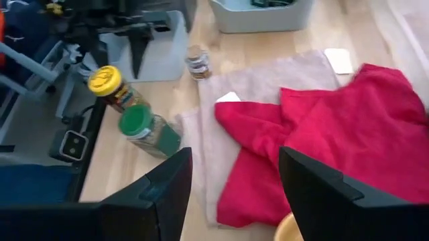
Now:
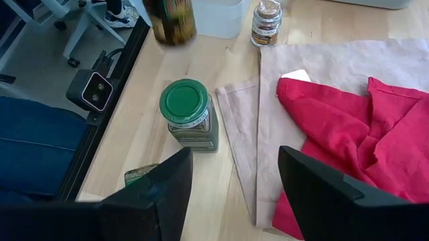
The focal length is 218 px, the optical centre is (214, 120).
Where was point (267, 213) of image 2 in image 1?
[215, 213]
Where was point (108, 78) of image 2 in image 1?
[83, 132]
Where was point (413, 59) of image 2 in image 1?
[314, 66]
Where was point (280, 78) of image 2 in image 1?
[215, 103]
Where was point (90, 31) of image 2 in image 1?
[79, 88]
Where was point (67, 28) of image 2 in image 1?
[56, 90]
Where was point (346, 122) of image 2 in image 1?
[265, 128]
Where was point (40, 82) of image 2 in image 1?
[38, 145]
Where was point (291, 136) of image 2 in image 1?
[229, 147]
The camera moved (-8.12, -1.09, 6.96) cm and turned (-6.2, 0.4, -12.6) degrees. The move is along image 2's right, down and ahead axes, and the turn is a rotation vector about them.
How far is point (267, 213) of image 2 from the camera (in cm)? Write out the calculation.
In image 1: (215, 213)
Lens distortion: small
Corrected for the turn = (215, 213) rotated by (6.2, -0.4, 12.6) degrees = (196, 184)
Shift in x = 196 − 267 = -71 px
Pixels from centre = 196 − 214 = -18 px
Depth = (focal length × move right − pixels from centre × move ahead) ÷ shift = (218 × (-8.12) − (-18) × 6.96) ÷ (-71) = (-1770.16 − (-125.28)) ÷ (-71) = -1644.88 ÷ (-71) = 23.2 cm
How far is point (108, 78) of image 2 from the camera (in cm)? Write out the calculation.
In image 1: (83, 132)
Lens distortion: small
Corrected for the turn = (83, 132) rotated by (6.2, -0.4, 12.6) degrees = (83, 79)
Shift in x = 83 − 108 = -25 px
Pixels from centre = 83 − 214 = -131 px
Depth = (focal length × move right − pixels from centre × move ahead) ÷ shift = (218 × (-8.12) − (-131) × 6.96) ÷ (-25) = (-1770.16 − (-911.76)) ÷ (-25) = -858.4 ÷ (-25) = 34.3 cm
